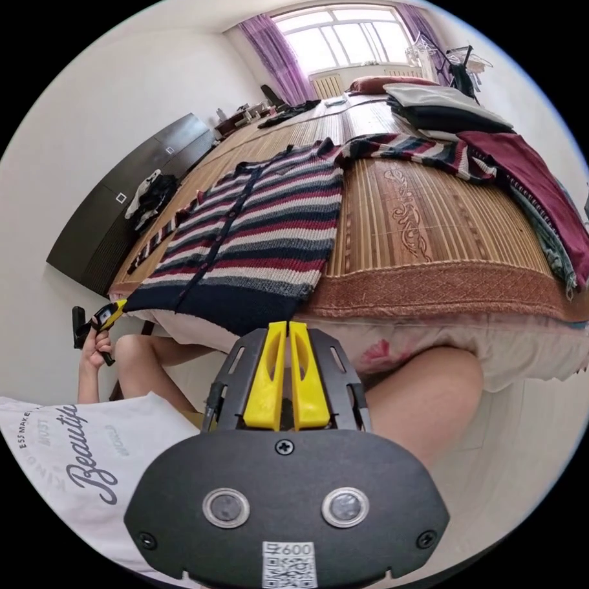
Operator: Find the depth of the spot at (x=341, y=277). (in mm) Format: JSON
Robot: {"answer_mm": 271}
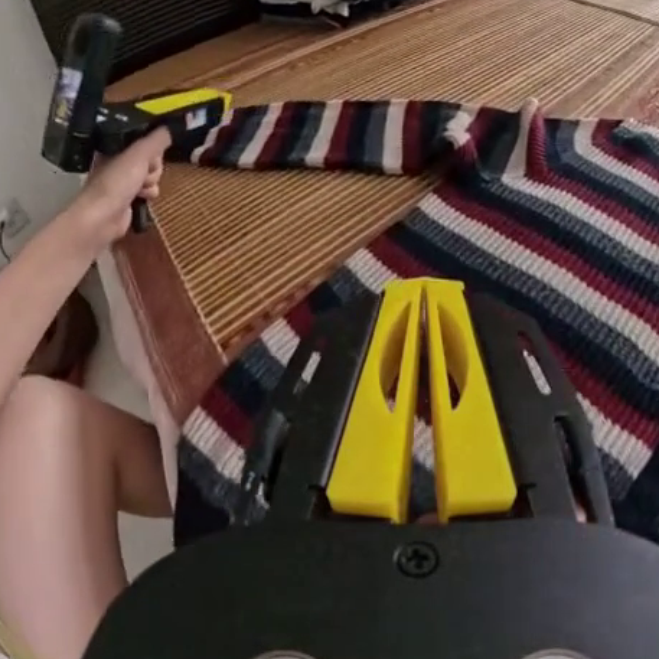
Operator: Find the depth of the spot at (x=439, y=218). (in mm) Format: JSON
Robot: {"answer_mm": 381}
